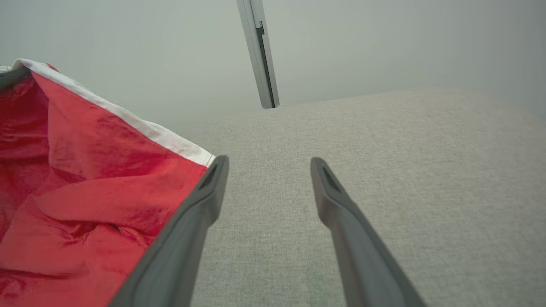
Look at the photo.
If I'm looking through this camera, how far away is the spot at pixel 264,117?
38.4 cm or so.
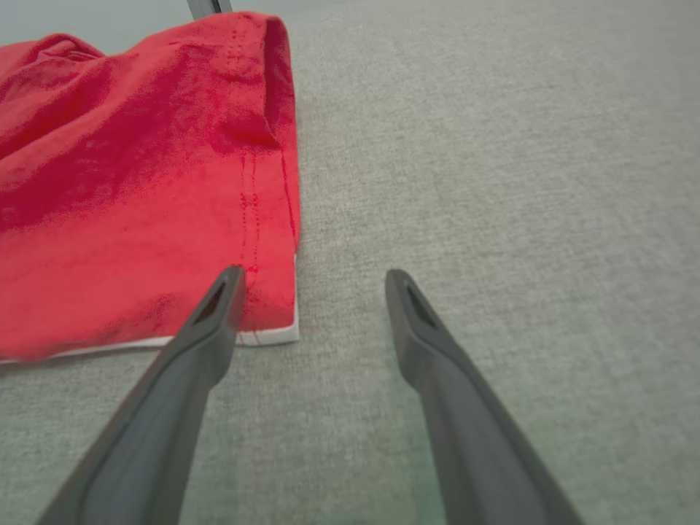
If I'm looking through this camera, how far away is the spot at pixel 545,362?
10.1 cm or so.
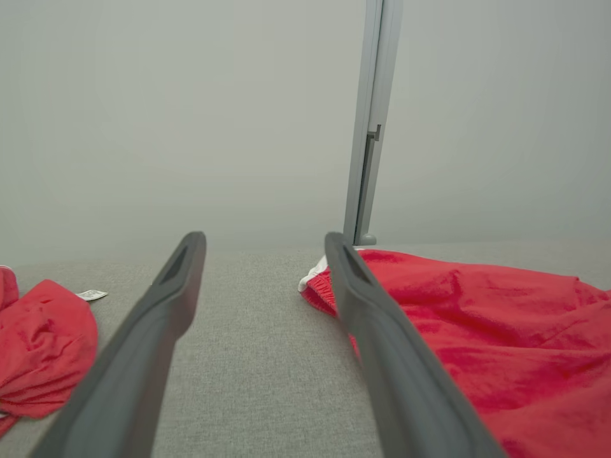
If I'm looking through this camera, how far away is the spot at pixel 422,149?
70.5 cm or so.
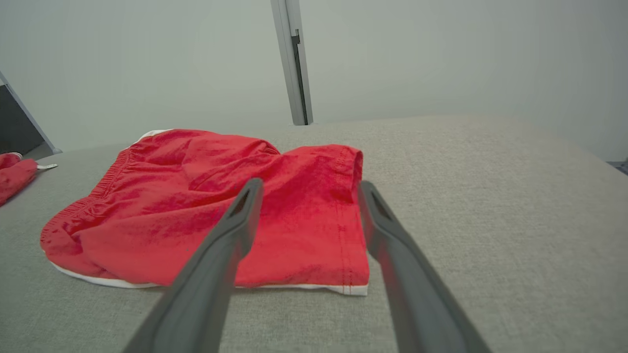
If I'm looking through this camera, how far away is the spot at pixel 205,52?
64.4 cm or so.
